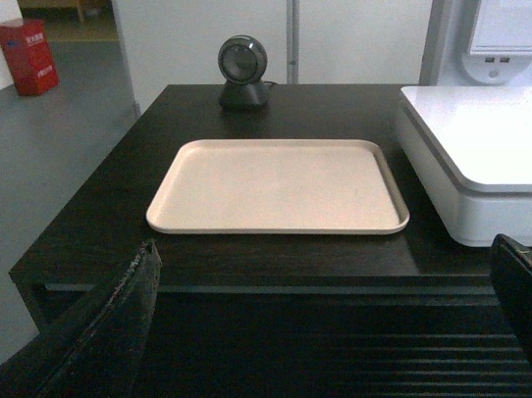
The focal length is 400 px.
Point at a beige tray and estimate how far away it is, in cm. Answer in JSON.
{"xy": [224, 186], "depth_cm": 52.6}
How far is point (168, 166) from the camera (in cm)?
57.9
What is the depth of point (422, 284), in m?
0.389
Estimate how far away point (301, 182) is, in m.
0.531
